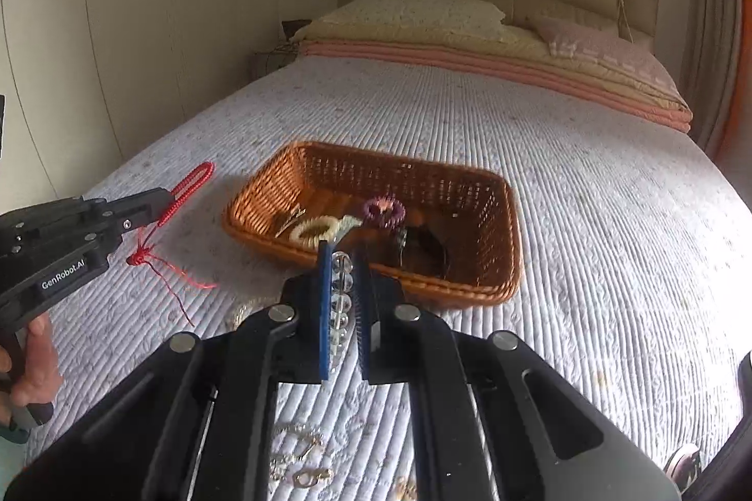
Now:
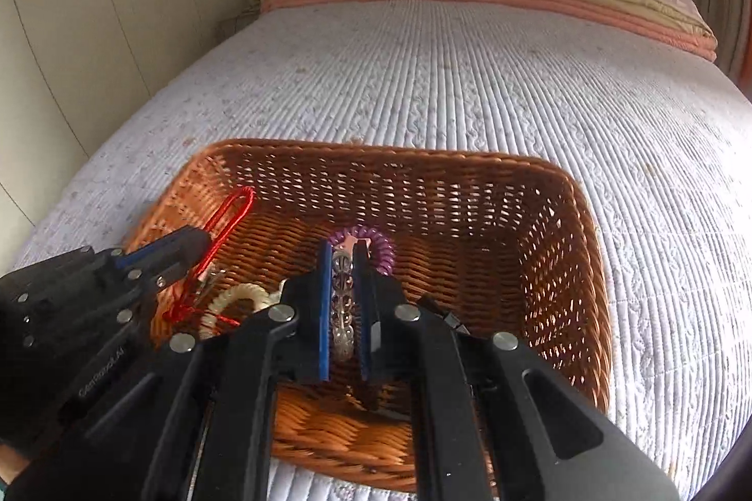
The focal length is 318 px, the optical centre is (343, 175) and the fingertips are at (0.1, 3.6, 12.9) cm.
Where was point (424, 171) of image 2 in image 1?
[425, 171]
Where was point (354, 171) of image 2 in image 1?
[384, 167]
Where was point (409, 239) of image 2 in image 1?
[412, 210]
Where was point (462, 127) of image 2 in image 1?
[450, 160]
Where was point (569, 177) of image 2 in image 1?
[507, 184]
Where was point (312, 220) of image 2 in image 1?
[355, 194]
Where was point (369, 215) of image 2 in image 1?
[391, 194]
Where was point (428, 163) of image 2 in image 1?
[427, 166]
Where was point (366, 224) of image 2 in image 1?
[387, 200]
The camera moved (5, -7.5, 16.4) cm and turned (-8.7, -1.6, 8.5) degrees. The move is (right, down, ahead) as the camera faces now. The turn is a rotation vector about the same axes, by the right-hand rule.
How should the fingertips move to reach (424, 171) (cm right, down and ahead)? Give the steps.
Match in image 1: (425, 171)
Lens distortion: small
Without the rotation = (425, 171) rotated by (8.7, 1.6, -8.5) degrees = (431, 109)
Disparity in y = 109 − 171 = -62 px
Pixels from centre = 109 − 175 = -66 px
Depth = (focal length × move down − pixels from centre × move ahead) / disparity = (318 × (-7.5) − (-66) × 16.4) / (-62) = (-2385 − (-1082.4)) / (-62) = -1302.6 / (-62) = 21.0 cm
Right of the camera ≈ 5.5 cm
Down from the camera ≈ -0.3 cm
From the fingertips = (right, down, depth) − fingertips = (5.5, -0.3, 21.0) − (0.1, 3.6, 12.9) = (5.4, -3.9, 8.1) cm
Is that point where the fingertips would close? no
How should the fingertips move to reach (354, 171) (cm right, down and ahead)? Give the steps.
Match in image 1: (384, 167)
Lens distortion: small
Without the rotation = (384, 167) rotated by (8.7, 1.6, -8.5) degrees = (389, 111)
Disparity in y = 111 − 171 = -60 px
Pixels from centre = 111 − 175 = -64 px
Depth = (focal length × move down − pixels from centre × move ahead) / disparity = (318 × (-7.5) − (-64) × 16.4) / (-60) = (-2385 − (-1049.6)) / (-60) = -1335.4 / (-60) = 22.3 cm
Right of the camera = (x − centre x) × depth / focal length = (354 − 343) × 22.3 / 318 = 0.8 cm
Down from the camera = (y − centre y) × depth / focal length = (171 − 175) × 22.3 / 318 = -0.3 cm
From the fingertips = (right, down, depth) − fingertips = (0.8, -0.3, 22.3) − (0.1, 3.6, 12.9) = (0.7, -3.9, 9.4) cm
Is that point where the fingertips would close? no
